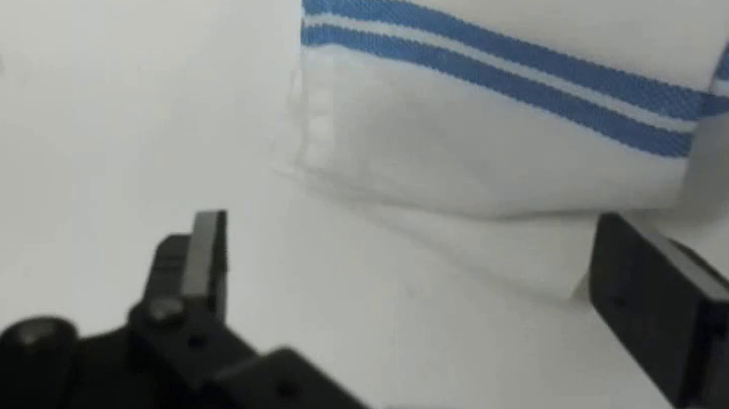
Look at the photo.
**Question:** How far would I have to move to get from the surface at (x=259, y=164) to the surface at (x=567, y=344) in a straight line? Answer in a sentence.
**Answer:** The straight-line distance between the surface at (x=259, y=164) and the surface at (x=567, y=344) is 17.5 cm.

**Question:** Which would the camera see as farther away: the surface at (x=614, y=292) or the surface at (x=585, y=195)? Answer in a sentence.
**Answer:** Between the surface at (x=614, y=292) and the surface at (x=585, y=195), the greater distance from the camera belongs to the surface at (x=585, y=195).

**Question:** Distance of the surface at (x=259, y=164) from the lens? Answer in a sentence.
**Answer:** The range from the camera to the surface at (x=259, y=164) is 39.8 cm.

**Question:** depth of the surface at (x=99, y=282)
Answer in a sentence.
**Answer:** From the lens, the surface at (x=99, y=282) is about 50.2 cm away.

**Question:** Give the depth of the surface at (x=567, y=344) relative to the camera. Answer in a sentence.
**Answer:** The image puts the surface at (x=567, y=344) at a depth of 33.7 cm.

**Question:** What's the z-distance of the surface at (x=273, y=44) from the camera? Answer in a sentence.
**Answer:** In camera coordinates, the surface at (x=273, y=44) has a depth of 37.3 cm.

